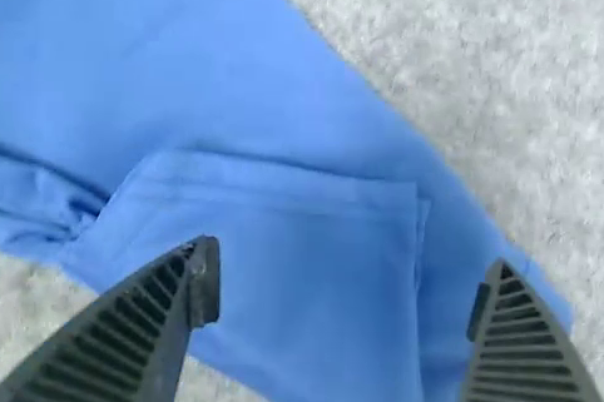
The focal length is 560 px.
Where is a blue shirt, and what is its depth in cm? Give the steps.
Location: (257, 238)
Edges: (34, 260), (294, 10)
Span in pixels = sqrt((294 - 34)^2 + (260 - 10)^2) = 361 px
Actual span ≈ 13.1 cm
Distance = focal length * actual span / span in pixels = 560 * 13.1 / 361 = 20.3 cm
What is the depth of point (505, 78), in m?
0.243
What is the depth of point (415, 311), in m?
0.209
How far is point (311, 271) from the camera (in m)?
0.203
